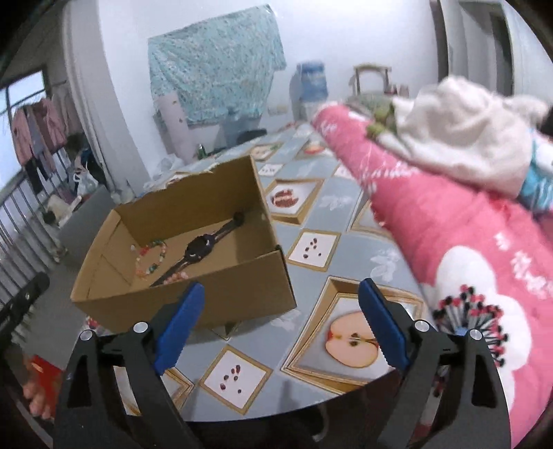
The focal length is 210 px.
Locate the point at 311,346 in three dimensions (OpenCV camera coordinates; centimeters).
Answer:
(3.0, 12.5, 19.7)

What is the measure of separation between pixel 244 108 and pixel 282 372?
1988mm

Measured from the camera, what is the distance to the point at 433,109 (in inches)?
12.32

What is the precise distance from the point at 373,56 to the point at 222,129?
63.32 inches

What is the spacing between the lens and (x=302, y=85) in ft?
4.877

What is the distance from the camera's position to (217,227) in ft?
1.205

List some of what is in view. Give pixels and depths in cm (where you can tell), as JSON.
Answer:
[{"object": "white fleecy garment", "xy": [460, 138]}, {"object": "pink quilt", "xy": [449, 221], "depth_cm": 23.0}]

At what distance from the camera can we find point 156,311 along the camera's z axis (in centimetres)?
18.0

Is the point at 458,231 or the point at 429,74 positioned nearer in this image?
the point at 458,231

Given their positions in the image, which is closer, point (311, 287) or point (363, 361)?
point (363, 361)

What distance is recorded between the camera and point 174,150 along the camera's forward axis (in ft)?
5.713

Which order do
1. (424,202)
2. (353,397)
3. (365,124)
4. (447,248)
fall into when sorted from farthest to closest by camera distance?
(365,124), (424,202), (447,248), (353,397)

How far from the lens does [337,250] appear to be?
276 millimetres

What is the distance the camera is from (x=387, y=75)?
1.449 meters

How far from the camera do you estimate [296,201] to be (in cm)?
36.8

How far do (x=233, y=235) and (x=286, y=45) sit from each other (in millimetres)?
1852

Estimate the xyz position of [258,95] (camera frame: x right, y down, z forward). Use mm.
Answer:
(-221, -1182, 1635)

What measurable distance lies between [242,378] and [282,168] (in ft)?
1.355
